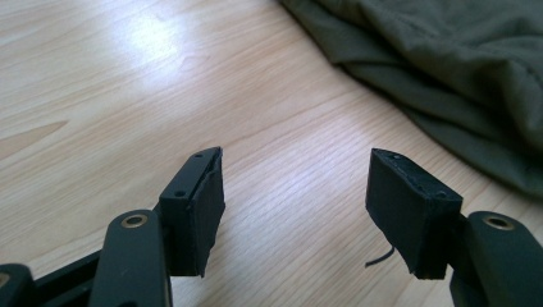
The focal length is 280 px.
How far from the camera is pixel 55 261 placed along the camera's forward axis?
0.351 feet

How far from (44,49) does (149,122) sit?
0.088 m

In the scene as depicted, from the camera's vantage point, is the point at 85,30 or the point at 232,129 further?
the point at 85,30

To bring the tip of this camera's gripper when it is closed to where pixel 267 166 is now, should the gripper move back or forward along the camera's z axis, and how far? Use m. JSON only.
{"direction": "forward", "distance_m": 0.024}

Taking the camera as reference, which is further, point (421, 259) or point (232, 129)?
point (232, 129)

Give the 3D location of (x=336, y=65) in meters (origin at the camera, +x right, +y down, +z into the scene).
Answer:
(0.042, -0.057, 0.179)

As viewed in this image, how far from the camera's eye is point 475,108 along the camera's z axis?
6.00 inches

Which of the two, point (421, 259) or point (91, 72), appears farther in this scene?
point (91, 72)

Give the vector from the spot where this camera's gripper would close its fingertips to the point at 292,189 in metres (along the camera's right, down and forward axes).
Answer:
(0.000, 0.010, 0.018)

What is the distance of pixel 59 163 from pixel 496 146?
0.220 meters

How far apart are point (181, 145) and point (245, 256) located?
0.063 m

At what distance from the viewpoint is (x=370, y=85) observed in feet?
0.568

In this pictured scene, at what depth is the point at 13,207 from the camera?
0.116 meters

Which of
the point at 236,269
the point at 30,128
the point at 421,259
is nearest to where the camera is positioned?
the point at 421,259

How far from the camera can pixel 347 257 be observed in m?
0.118

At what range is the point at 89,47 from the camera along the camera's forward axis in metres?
0.168

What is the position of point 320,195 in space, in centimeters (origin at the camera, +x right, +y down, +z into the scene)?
(2.3, 2.0, 13.2)

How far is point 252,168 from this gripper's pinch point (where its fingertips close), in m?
0.029

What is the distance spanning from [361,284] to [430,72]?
12.1 cm

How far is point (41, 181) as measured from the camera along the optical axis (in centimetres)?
12.3

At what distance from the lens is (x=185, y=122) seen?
14.6 centimetres

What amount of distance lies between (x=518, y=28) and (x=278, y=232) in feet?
0.721

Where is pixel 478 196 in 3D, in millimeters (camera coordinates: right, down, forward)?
(104, 22, 139)

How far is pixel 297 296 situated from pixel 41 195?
4.60 inches

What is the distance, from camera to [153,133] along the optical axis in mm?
141

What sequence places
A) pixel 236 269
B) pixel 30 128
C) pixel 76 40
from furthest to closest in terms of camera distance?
pixel 76 40 → pixel 30 128 → pixel 236 269

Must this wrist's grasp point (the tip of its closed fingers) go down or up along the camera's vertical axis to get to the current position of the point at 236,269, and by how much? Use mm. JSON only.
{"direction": "down", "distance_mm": 39}
